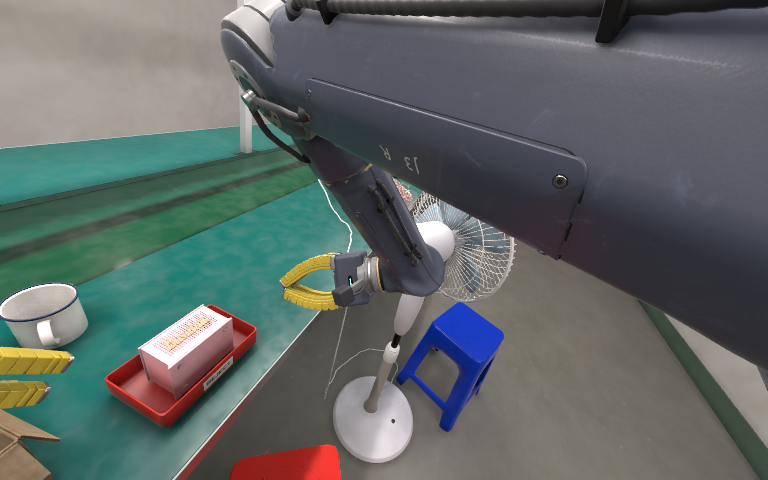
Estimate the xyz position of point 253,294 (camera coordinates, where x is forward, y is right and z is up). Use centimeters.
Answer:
(68.5, -31.5, -13.1)

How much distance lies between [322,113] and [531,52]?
120 mm

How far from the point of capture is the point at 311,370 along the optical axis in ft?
4.437

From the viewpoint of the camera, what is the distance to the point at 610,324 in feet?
7.416

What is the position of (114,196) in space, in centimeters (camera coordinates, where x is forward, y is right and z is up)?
(88.9, -84.3, 13.6)

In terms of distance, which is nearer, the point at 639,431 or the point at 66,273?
the point at 66,273

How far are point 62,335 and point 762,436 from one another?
9.349 feet

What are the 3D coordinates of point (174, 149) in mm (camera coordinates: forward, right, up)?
(1290, -952, 411)

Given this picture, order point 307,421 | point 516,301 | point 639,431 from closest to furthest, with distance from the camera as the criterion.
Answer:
point 307,421
point 639,431
point 516,301

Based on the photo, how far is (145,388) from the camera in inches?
18.21

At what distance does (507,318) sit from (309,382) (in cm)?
142.0

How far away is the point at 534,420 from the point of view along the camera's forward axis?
55.33 inches

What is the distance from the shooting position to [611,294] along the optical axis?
2.682m

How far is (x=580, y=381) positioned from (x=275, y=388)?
171.2 cm

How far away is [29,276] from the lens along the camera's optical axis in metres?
0.588

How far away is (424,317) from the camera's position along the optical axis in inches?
72.18

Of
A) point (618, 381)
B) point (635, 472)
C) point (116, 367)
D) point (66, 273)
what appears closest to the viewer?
point (116, 367)

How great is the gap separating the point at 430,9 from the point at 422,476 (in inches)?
55.66

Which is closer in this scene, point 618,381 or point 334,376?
point 334,376

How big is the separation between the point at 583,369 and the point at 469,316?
1.081m

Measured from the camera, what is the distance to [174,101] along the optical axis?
94.60 inches

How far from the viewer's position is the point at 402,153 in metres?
0.133
